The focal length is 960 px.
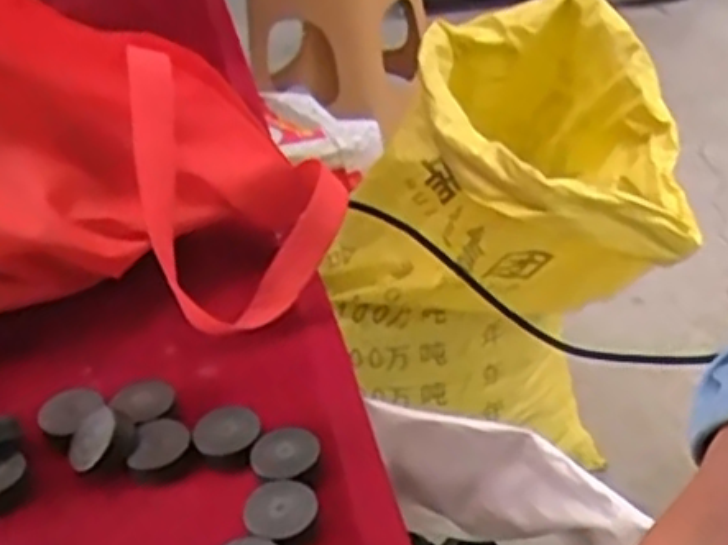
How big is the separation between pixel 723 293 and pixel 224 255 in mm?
1375

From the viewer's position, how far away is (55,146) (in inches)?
22.99

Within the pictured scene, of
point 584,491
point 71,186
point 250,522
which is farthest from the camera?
point 584,491

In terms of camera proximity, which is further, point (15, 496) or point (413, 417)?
point (413, 417)

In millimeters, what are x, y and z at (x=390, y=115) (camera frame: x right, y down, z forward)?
(57, -338, 2056)

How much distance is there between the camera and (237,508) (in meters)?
0.452

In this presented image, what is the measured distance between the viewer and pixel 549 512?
26.36 inches

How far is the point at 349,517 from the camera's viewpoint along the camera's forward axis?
1.435 ft

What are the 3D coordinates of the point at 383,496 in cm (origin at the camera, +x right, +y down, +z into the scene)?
(0.9, 10.6, 45.1)

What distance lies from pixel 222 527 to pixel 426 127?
0.781 meters

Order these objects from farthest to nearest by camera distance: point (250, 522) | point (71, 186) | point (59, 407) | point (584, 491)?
1. point (584, 491)
2. point (71, 186)
3. point (59, 407)
4. point (250, 522)

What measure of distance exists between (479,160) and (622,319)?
0.807m

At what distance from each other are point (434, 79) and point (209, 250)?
22.55 inches

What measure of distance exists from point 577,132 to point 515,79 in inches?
5.79

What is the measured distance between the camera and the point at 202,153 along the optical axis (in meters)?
0.580

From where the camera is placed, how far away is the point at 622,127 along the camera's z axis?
3.762 feet

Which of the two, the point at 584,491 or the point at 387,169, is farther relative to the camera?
the point at 387,169

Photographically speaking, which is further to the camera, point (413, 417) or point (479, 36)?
point (479, 36)

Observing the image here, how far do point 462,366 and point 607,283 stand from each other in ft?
0.822

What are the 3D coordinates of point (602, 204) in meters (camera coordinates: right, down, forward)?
(0.234, -0.067, 0.928)

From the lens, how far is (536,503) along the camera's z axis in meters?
0.680

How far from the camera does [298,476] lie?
0.452 m

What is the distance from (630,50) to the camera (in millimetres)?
1135
